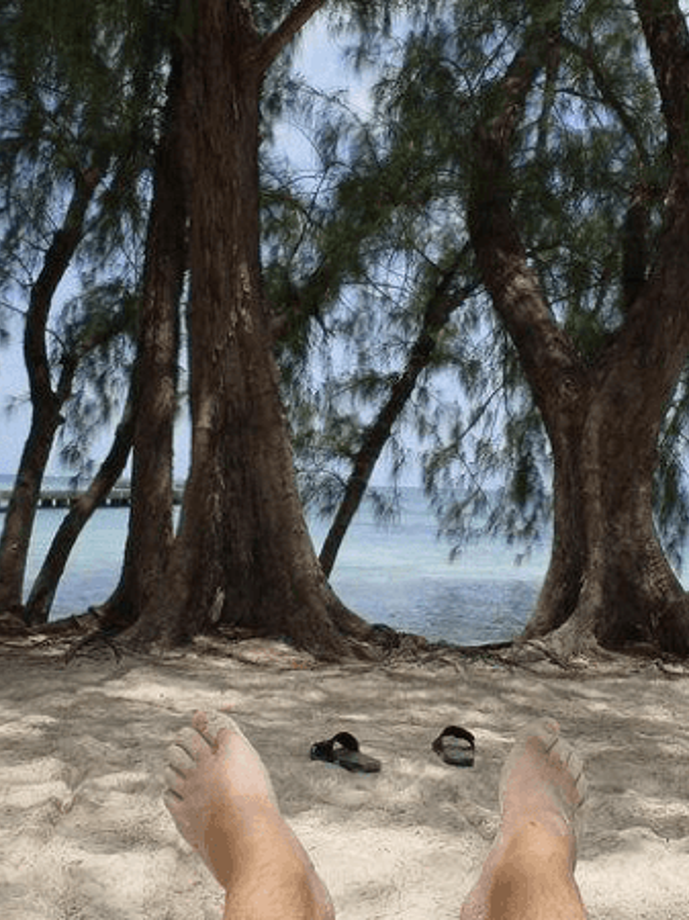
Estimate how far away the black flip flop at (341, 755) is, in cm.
237.9
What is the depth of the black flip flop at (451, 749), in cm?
248.2
